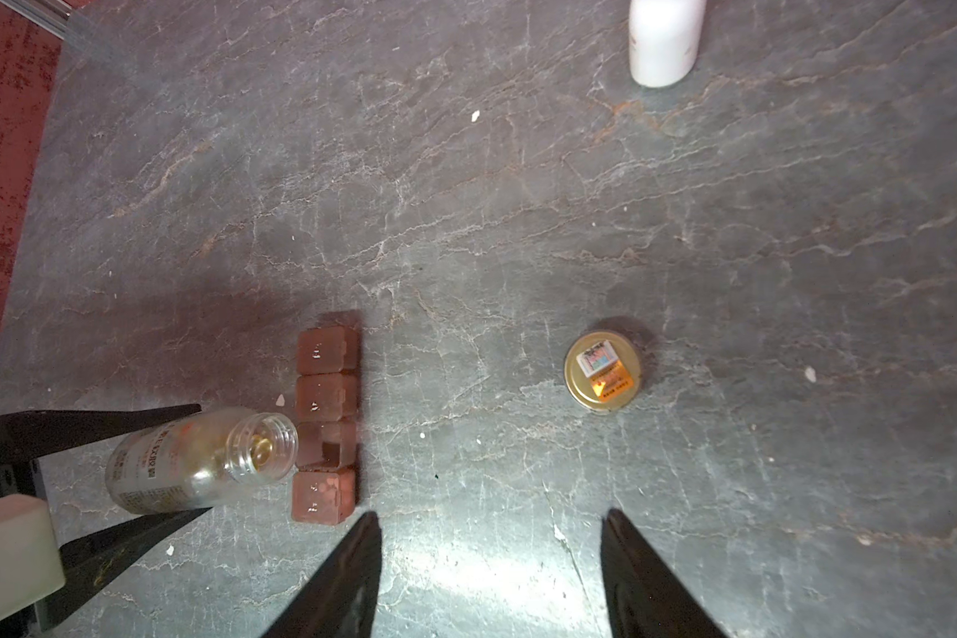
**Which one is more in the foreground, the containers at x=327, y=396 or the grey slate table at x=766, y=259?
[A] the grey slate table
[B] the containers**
[A] the grey slate table

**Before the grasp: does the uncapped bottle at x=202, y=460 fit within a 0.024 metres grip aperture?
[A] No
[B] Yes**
[A] No

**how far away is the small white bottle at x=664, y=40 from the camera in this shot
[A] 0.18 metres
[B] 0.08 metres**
[A] 0.18 metres

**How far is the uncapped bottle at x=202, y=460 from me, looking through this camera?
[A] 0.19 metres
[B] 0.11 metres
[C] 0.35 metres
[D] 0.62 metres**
[A] 0.19 metres

